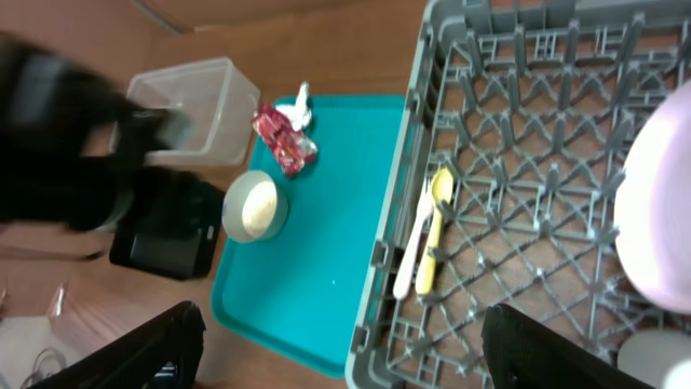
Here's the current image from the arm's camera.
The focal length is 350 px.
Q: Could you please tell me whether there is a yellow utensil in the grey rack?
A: Yes, there is a yellow utensil in the grey rack.
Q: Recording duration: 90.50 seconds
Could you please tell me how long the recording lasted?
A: The recording lasted 90.50 seconds.
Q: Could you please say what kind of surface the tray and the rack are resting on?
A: A brown, wood-like surface
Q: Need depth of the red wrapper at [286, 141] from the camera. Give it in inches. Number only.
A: 22.6
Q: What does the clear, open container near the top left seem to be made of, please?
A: It seems to be made of clear plastic.
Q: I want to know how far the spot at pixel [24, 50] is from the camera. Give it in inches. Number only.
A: 8.4
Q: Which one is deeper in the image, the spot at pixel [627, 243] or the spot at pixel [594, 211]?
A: spot at pixel [594, 211]
